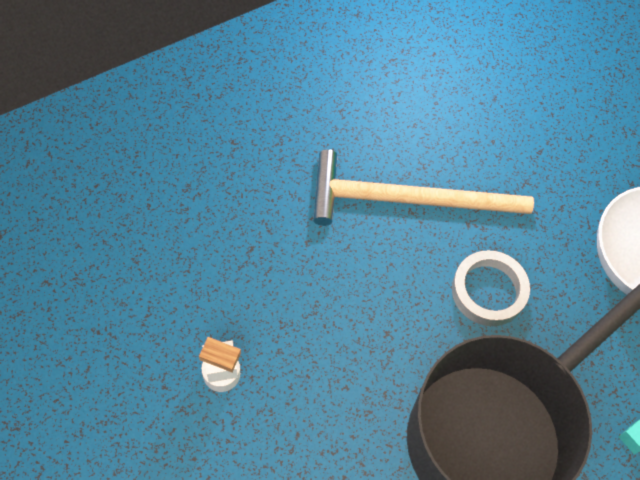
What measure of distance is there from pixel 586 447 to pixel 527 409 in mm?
132

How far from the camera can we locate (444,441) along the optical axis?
106.2cm

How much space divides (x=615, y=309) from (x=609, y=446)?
18.8cm

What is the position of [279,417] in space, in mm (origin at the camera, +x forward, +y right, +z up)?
(1070, -51, -224)

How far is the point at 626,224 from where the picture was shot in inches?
47.19

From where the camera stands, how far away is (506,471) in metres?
1.05

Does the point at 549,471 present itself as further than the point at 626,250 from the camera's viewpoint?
No

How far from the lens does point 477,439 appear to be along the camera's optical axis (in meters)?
1.06

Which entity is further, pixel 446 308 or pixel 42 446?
pixel 446 308

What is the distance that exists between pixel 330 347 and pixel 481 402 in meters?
0.21

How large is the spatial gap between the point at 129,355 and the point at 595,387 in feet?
2.00

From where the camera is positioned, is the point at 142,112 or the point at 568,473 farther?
the point at 142,112

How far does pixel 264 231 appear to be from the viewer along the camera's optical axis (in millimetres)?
1185

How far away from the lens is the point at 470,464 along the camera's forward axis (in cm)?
105.1

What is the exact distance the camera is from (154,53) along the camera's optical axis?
1313 millimetres

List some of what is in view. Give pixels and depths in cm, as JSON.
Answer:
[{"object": "hammer", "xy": [402, 194], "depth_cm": 119.5}]

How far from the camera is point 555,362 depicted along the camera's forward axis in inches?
39.51

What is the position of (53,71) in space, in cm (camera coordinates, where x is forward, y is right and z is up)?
(239.8, -75.5, 47.7)
